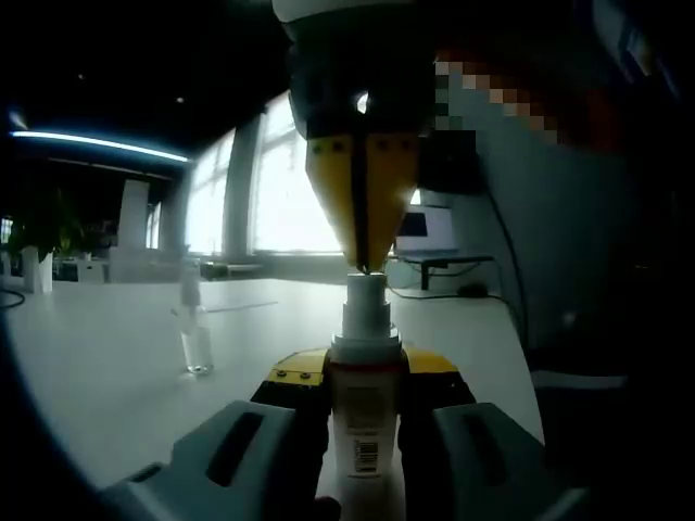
Distance from the monitor near (x=429, y=229) to the white pump bottle near (x=364, y=423)? Answer: Roughly 98.4 centimetres in a straight line.
Let me know the depth of the white pump bottle near (x=364, y=423). Answer: About 8.0 centimetres from the camera.
How far does the camera sit from the surface at (x=249, y=137)? Answer: About 246.3 centimetres.
Determine the additional camera distance of the monitor near (x=429, y=229) over the surface at (x=380, y=397). Answer: Looks like 90.3 centimetres.
